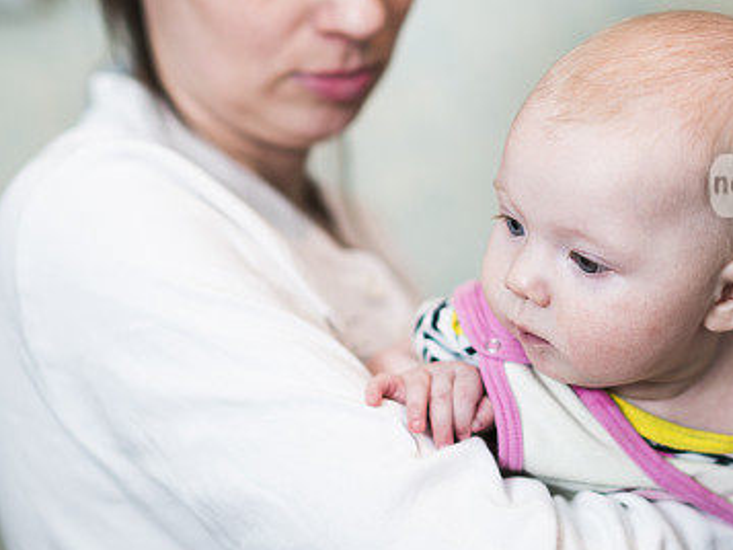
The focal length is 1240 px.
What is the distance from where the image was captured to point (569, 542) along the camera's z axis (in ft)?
1.59

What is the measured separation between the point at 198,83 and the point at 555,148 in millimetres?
263

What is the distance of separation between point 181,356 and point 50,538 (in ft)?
0.58

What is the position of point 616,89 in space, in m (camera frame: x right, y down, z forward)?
(0.09, -0.07, 0.43)

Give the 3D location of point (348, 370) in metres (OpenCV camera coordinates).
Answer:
(-0.01, 0.04, 0.53)

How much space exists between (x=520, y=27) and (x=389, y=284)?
6.2 inches

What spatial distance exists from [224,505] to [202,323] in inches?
3.1

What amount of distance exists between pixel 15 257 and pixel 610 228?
316mm

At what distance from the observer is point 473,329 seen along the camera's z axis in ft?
1.69

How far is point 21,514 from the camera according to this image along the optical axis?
68 cm

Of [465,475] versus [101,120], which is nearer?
[465,475]

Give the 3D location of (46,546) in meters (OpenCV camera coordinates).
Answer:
(-0.17, 0.14, 0.67)

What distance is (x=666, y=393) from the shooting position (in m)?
0.50

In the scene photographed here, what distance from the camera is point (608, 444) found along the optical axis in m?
0.51

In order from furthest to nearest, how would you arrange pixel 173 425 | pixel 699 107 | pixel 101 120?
pixel 101 120
pixel 173 425
pixel 699 107

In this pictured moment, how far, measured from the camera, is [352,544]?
1.62 ft

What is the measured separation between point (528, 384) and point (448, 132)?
17 cm

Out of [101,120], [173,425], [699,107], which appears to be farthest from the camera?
[101,120]

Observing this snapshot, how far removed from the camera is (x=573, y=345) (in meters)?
0.46

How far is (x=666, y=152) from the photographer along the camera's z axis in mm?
427

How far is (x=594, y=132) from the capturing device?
1.43ft

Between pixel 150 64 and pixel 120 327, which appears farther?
pixel 150 64

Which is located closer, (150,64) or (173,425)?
(173,425)
